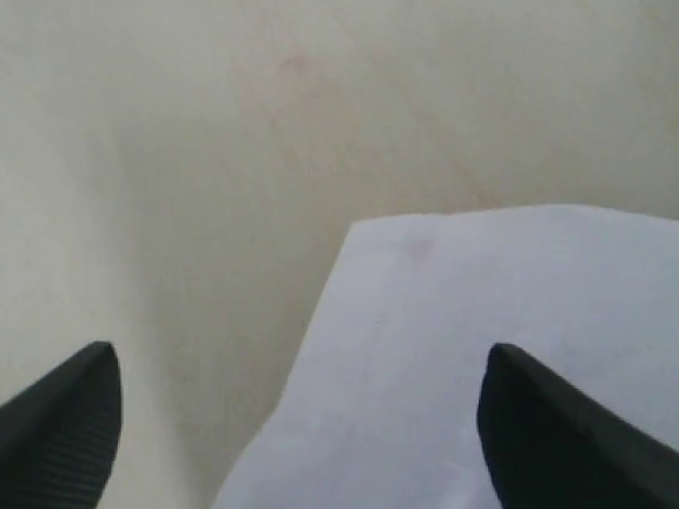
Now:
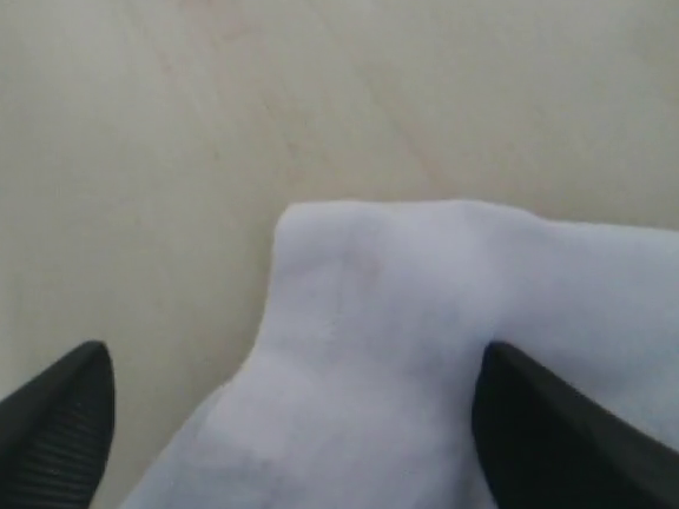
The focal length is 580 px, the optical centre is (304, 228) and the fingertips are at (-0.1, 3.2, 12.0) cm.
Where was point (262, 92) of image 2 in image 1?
[342, 136]
